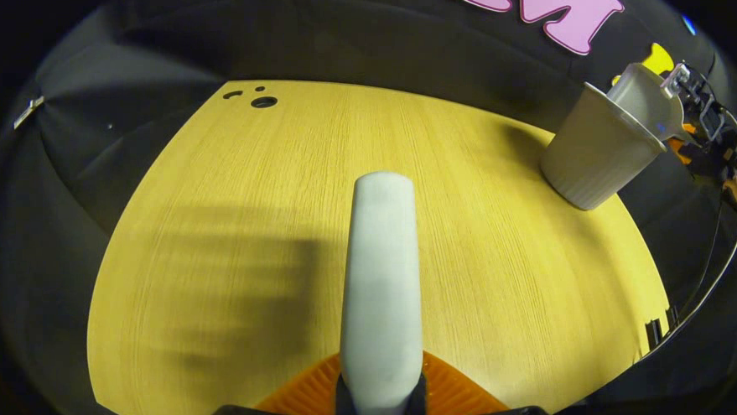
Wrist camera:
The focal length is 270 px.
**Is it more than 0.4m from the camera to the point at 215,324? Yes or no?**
no

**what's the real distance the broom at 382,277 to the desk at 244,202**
about 0.265m

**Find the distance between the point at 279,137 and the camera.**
about 0.420m

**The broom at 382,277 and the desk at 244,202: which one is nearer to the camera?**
the broom

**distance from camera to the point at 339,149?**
about 0.420m

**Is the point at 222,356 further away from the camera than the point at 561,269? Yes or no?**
no

